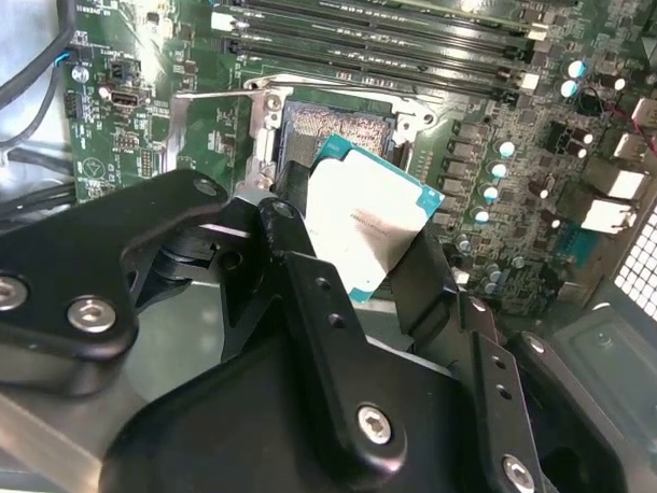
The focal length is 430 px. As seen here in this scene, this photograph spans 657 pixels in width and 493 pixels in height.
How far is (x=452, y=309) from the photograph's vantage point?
0.12 meters

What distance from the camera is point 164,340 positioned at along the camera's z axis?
221 millimetres

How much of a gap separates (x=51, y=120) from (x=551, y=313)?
33.2 cm

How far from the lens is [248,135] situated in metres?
0.23

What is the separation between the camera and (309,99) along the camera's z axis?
22.3 cm

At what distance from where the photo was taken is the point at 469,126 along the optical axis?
0.746ft

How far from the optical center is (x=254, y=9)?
0.654ft

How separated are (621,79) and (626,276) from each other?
103 millimetres

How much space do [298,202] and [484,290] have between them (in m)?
0.20

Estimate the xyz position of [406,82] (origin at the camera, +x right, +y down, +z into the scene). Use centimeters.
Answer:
(4.1, -8.6, 22.0)

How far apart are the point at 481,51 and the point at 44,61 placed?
0.671ft

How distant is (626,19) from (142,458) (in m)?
0.27

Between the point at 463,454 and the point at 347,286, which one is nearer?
the point at 463,454

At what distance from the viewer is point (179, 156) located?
238 mm

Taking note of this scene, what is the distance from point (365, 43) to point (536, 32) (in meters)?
0.08

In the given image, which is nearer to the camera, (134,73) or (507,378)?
(507,378)

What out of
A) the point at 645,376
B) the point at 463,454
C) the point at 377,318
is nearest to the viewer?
the point at 463,454

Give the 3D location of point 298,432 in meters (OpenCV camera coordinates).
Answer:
(-0.004, 0.028, 0.065)

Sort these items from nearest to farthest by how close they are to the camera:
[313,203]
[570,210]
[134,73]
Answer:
[313,203], [134,73], [570,210]

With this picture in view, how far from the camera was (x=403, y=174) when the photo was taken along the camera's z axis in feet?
0.46

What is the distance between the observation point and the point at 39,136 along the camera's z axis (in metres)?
0.24

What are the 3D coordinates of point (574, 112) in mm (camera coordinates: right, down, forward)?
(134, -73, 228)

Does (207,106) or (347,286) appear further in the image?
(207,106)
